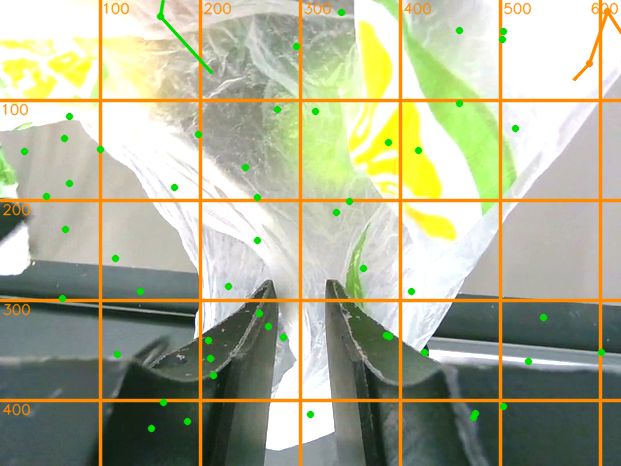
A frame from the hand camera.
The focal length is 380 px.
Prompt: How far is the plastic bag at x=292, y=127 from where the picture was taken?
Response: Roughly 20.7cm from the viewpoint.

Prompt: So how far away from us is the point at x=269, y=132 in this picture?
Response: It's roughly 20.8cm from the lens.

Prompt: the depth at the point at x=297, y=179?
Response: The point at x=297, y=179 sits about 20.9cm away.

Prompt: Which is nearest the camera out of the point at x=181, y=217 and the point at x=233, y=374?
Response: The point at x=233, y=374, it seems.

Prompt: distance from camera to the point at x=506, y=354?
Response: Roughly 24.3cm from the viewpoint.

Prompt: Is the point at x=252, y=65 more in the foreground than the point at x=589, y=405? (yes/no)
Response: no

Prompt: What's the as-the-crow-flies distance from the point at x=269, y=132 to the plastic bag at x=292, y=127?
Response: 1.3cm or so.

